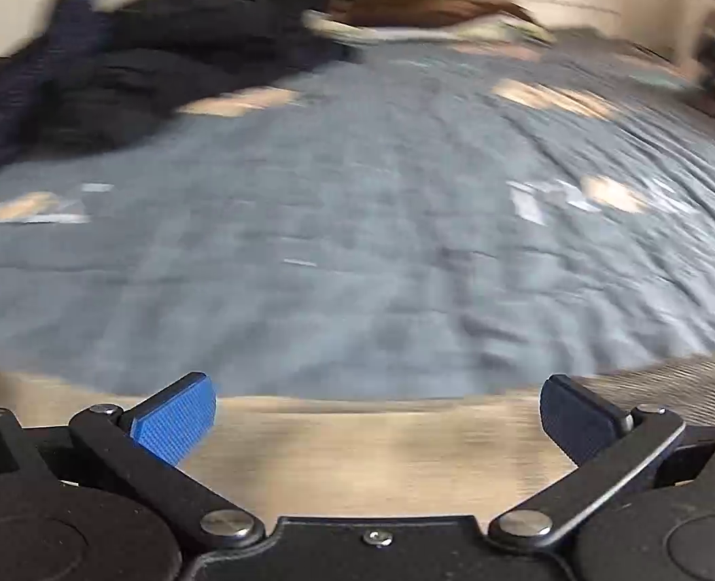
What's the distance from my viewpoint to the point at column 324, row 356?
Close to 0.261 metres.
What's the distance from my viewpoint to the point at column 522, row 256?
Close to 0.346 metres.
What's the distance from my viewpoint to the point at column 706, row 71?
Close to 0.791 metres.
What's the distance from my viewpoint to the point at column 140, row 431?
Close to 0.096 metres.
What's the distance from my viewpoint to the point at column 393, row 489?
Close to 0.180 metres.
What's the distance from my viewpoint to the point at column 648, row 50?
Close to 1.541 metres.
